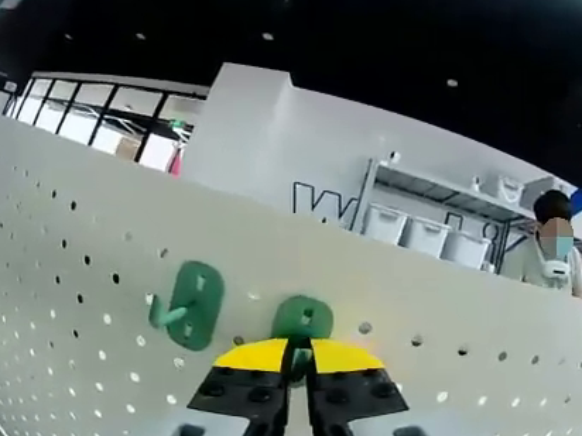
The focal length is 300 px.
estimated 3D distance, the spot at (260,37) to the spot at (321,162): 1.3 m
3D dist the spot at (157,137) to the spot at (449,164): 3.4 m
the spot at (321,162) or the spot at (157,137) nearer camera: the spot at (321,162)
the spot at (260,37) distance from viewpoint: 2.4 m
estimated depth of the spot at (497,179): 2.1 m
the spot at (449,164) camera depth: 2.5 m
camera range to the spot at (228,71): 2.7 m
